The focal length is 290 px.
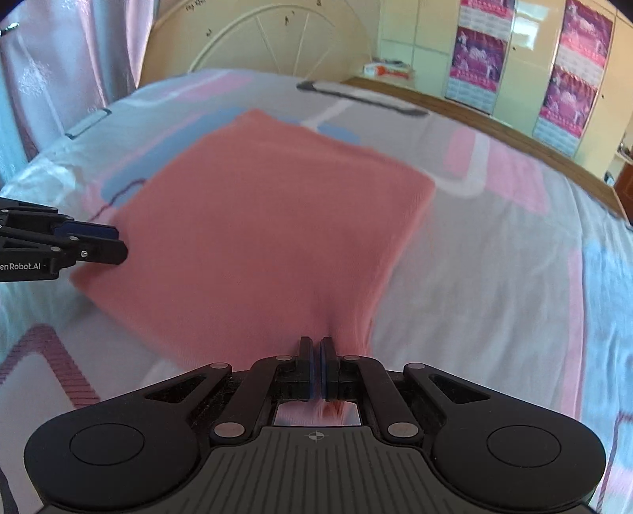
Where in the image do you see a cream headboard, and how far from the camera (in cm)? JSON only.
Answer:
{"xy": [269, 44], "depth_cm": 100.7}

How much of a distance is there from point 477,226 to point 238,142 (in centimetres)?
25.2

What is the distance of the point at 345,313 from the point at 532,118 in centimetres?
250.7

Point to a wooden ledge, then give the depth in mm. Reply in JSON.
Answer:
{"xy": [496, 128], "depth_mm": 1357}

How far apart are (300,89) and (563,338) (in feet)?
1.803

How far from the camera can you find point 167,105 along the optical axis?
1.423ft

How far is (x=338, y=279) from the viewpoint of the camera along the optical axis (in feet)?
0.520

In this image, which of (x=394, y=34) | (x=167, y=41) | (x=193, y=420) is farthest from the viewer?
(x=394, y=34)

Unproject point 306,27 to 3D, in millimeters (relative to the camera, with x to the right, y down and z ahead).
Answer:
(-52, -1260, 1122)

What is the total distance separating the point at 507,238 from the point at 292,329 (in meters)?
0.227

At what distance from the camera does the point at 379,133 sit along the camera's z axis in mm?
362

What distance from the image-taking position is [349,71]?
167.0 centimetres

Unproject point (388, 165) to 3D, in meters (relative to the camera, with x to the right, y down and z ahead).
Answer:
(0.068, -0.104, 0.261)

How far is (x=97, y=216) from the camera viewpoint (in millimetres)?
254

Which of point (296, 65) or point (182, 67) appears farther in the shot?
point (296, 65)

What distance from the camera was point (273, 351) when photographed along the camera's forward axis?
5.49 inches

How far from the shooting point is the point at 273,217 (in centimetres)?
18.5

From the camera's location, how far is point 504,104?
5.458ft

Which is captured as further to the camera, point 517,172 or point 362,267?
point 517,172
